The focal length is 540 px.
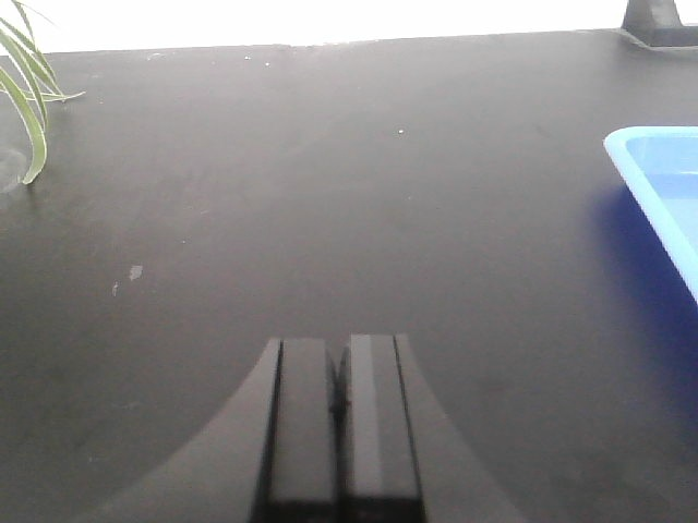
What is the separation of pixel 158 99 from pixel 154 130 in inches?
3.10

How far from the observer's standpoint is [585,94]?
1.841ft

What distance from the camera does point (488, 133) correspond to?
500 mm

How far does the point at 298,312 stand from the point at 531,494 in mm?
155

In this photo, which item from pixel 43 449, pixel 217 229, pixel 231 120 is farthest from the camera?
pixel 231 120

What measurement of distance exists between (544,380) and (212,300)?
195mm

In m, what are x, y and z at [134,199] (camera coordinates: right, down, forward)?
(-0.164, -0.031, 0.434)

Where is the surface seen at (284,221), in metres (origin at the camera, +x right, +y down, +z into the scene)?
(-0.041, -0.012, 0.399)

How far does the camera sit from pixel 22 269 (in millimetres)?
368

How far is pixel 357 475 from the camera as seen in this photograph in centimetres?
7.6

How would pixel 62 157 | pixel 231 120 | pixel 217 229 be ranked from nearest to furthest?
pixel 217 229 < pixel 62 157 < pixel 231 120

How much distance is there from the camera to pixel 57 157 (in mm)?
501

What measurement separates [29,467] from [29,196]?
10.54 inches

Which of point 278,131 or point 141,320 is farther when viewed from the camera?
point 278,131

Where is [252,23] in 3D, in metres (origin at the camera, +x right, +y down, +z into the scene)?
(-0.118, -0.294, 0.742)

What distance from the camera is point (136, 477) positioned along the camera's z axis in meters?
0.242

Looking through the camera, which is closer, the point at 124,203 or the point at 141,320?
the point at 141,320

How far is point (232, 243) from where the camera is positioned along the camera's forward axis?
0.381 m

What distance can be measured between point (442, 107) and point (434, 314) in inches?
11.84

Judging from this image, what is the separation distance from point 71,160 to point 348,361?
1.554 feet

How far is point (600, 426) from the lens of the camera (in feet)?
0.825

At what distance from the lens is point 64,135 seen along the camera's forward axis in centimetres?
53.8
